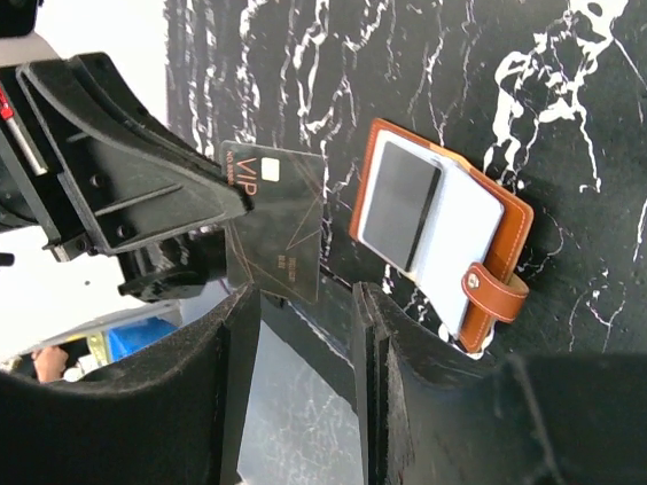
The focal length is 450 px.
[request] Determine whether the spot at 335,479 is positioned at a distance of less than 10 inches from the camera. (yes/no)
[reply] No.
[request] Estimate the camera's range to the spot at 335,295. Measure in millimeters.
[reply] I'd estimate 443 millimeters.
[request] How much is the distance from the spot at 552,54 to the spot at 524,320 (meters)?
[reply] Estimated: 0.155 meters.
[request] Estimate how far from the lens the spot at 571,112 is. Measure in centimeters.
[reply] About 23.2 centimeters from the camera.
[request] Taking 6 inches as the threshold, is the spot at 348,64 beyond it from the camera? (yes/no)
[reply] Yes.
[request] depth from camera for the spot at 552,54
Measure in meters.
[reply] Its depth is about 0.234 meters.
